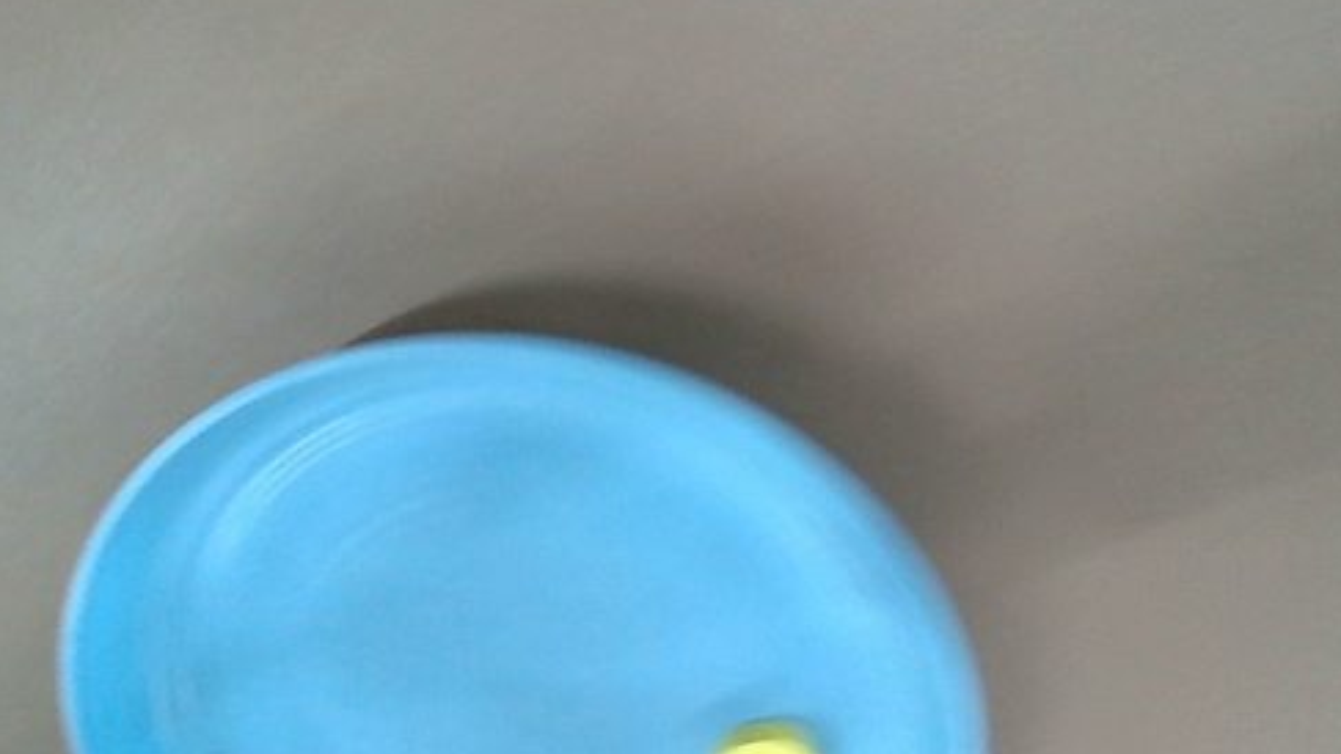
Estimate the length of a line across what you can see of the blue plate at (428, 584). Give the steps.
Actual size ≈ 18.8 cm
Edges: (61, 672), (961, 637)
Apparent size = √((961 − 61)² + (672 − 637)²) = 901 px
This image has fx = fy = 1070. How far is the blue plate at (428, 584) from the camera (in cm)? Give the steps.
Depth = focal length × actual size / apparent size = 1070 × 18.8 / 901 = 22.3 cm
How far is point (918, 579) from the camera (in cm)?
21.0
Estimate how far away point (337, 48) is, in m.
0.195
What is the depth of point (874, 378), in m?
0.214
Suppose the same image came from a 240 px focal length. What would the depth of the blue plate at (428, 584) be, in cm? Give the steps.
Depth = focal length × actual size / apparent size = 240 × 18.8 / 901 = 5.0 cm
